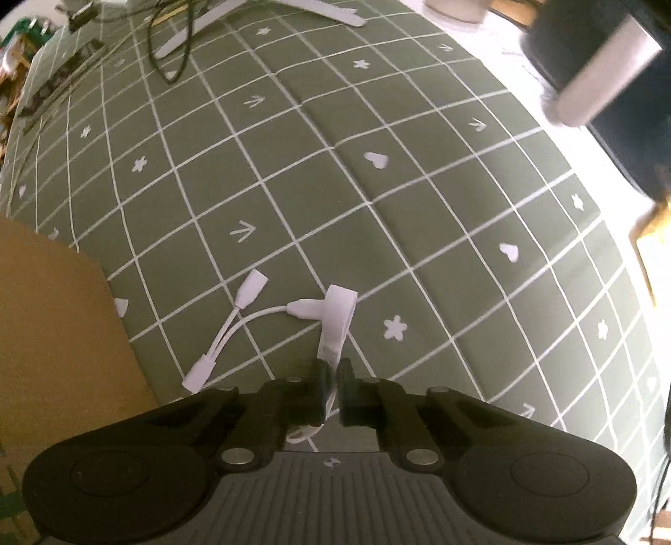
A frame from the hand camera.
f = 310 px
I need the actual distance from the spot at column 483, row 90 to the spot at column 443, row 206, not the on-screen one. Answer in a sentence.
distance from the spot at column 483, row 90 to the spot at column 443, row 206 is roughly 0.142 m
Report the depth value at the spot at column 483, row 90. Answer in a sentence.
The z-distance from the camera to the spot at column 483, row 90 is 0.215 m.
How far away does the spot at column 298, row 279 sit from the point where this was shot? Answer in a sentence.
The spot at column 298, row 279 lies at roughly 0.181 m from the camera.
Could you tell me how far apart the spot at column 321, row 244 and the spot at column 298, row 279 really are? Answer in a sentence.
The vector from the spot at column 321, row 244 to the spot at column 298, row 279 has a length of 0.025 m.
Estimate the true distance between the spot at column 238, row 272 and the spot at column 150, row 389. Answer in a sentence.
As the crow flies, the spot at column 238, row 272 to the spot at column 150, row 389 is 0.094 m.
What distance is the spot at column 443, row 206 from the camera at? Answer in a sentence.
The camera is separated from the spot at column 443, row 206 by 0.191 m.
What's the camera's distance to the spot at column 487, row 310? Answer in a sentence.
In camera coordinates, the spot at column 487, row 310 has a depth of 0.179 m.
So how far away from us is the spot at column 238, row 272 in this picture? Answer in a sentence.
In camera coordinates, the spot at column 238, row 272 has a depth of 0.181 m.
